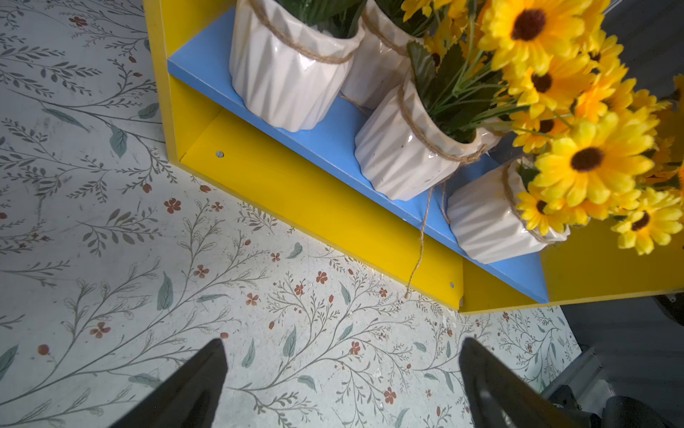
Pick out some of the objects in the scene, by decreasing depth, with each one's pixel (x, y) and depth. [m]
1. white ceramic flower pot: [483, 223]; 0.249 m
2. white ceramic flower pot: [382, 62]; 0.231 m
3. white ceramic flower pot: [398, 165]; 0.209 m
4. yellow artificial sunflower: [536, 213]; 0.191 m
5. white ceramic flower pot: [291, 90]; 0.176 m
6. yellow artificial sunflower: [547, 123]; 0.165 m
7. yellow artificial sunflower: [605, 57]; 0.149 m
8. yellow artificial sunflower: [590, 105]; 0.147 m
9. yellow artificial sunflower: [595, 162]; 0.145 m
10. yellow artificial sunflower: [565, 80]; 0.145 m
11. yellow artificial sunflower: [619, 101]; 0.144 m
12. yellow artificial sunflower: [524, 34]; 0.127 m

